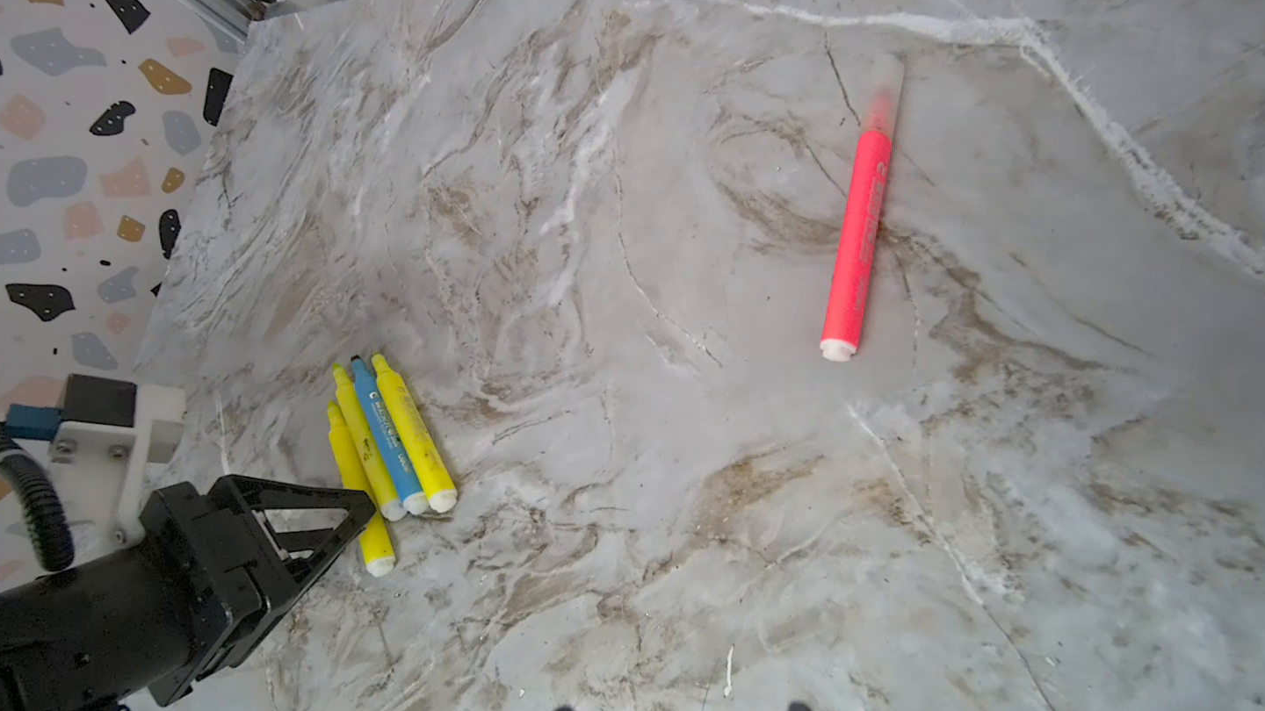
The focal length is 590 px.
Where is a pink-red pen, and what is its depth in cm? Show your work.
Location: (848, 297)
Edge pixels: (836, 361), (892, 56)
Apparent size = √((892 − 836)² + (361 − 56)²) = 310 px
Real size ≈ 14.1 cm
Depth = focal length × real size ÷ apparent size = 590 × 14.1 ÷ 310 = 26.8 cm
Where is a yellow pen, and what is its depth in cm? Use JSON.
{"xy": [403, 410], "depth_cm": 35.8}
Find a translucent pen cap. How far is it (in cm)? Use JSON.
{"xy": [889, 69], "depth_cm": 27.7}
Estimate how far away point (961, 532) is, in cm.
22.7
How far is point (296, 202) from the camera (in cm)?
48.5
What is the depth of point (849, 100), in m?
0.289
